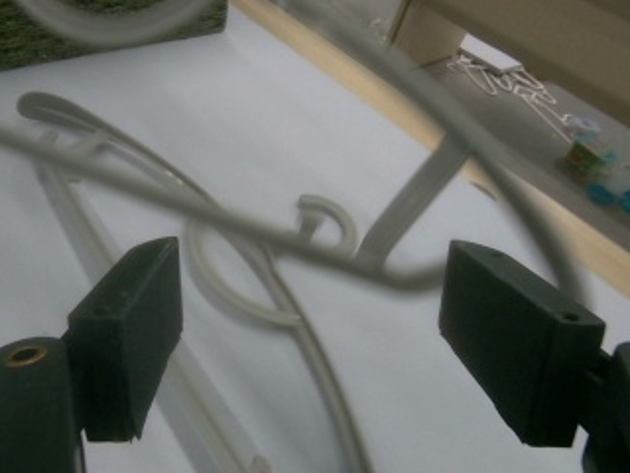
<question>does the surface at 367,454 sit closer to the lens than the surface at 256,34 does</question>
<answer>yes</answer>
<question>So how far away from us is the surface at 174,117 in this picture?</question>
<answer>0.379 meters</answer>
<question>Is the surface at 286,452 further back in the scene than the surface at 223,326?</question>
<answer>no</answer>
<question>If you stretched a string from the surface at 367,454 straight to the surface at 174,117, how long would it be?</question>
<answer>0.310 meters</answer>
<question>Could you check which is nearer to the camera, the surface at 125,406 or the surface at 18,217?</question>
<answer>the surface at 125,406</answer>
